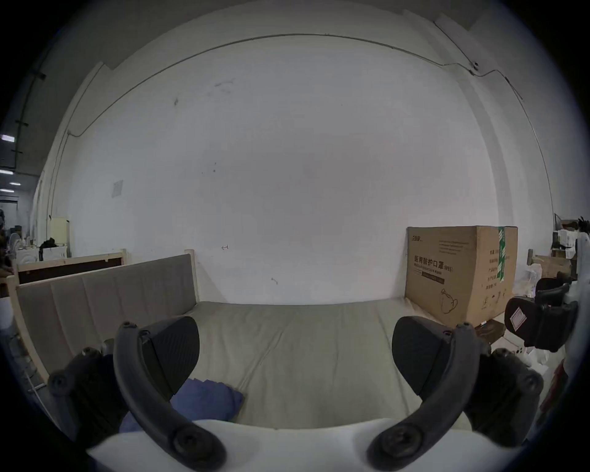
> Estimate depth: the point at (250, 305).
108.5 cm
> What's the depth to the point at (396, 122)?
101.2 cm
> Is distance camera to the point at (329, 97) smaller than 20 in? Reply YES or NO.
NO
